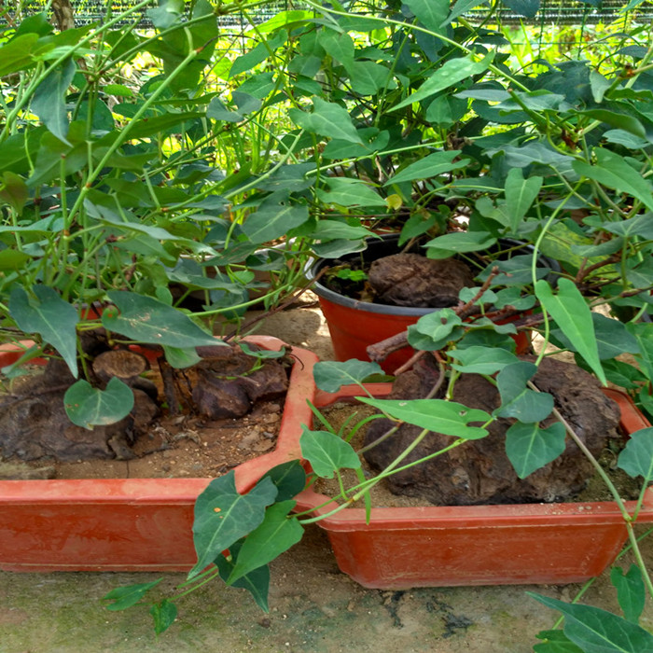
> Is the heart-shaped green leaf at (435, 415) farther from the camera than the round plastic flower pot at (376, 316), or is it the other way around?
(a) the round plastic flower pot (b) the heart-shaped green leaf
(a)
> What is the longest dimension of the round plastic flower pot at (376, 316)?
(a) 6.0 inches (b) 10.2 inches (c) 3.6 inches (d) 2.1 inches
(b)
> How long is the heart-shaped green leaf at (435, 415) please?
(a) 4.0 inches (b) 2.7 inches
(a)
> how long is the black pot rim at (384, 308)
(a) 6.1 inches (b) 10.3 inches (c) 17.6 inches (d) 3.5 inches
(b)
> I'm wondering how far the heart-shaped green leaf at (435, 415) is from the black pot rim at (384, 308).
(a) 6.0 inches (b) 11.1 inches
(b)
